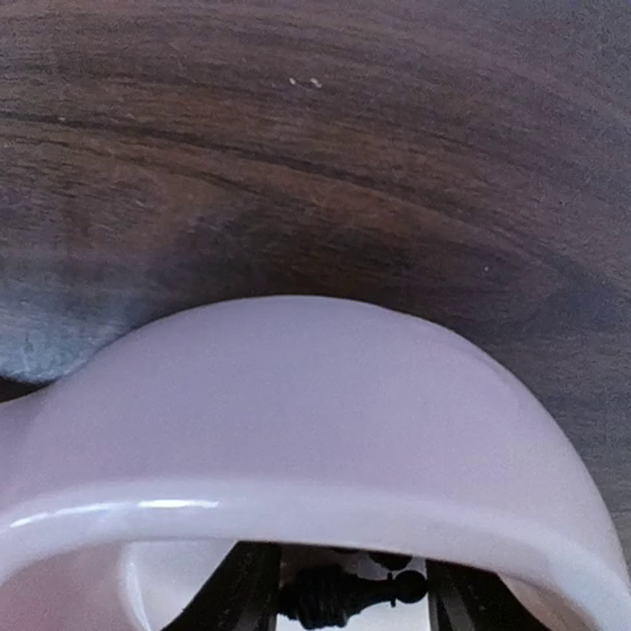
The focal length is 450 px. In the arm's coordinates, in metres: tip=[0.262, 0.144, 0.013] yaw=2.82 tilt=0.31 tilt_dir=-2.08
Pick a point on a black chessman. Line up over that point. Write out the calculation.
Black chessman: pixel (322, 597)
Where the gripper would land: (353, 549)
Error right in the picture ~ -0.008 m
Error up in the picture ~ -0.009 m
Picture right, in the arm's axes = (cos(yaw), sin(yaw)) = (cos(2.82), sin(2.82)) = (-0.949, 0.316)
Picture up, in the arm's axes = (-sin(yaw), cos(yaw)) = (-0.316, -0.949)
Move = error right * picture right + error up * picture up = -0.008 * (-0.949, 0.316) + (-0.009) * (-0.316, -0.949) = (0.010, 0.006) m
New position = tip + move = (0.262, 0.144) + (0.010, 0.006) = (0.272, 0.150) m
Length of the move = sqrt(0.010**2 + 0.006**2) = 0.012 m
Lined up before moving (within 0.02 m)? 0.012 < 0.02, so yes
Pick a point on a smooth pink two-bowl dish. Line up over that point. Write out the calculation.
Smooth pink two-bowl dish: pixel (320, 421)
Where the gripper would land: (353, 549)
Error right in the picture ~ -0.005 m
Error up in the picture ~ 0.047 m
Picture right, in the arm's axes = (cos(yaw), sin(yaw)) = (cos(2.82), sin(2.82)) = (-0.949, 0.316)
Picture up, in the arm's axes = (-sin(yaw), cos(yaw)) = (-0.316, -0.949)
Move = error right * picture right + error up * picture up = -0.005 * (-0.949, 0.316) + 0.047 * (-0.316, -0.949) = (-0.010, -0.046) m
New position = tip + move = (0.262, 0.144) + (-0.010, -0.046) = (0.252, 0.098) m
Length of the move = sqrt((-0.010)**2 + (-0.046)**2) = 0.047 m
Lined up before moving (within 0.02 m)? 0.047 >= 0.02, so no
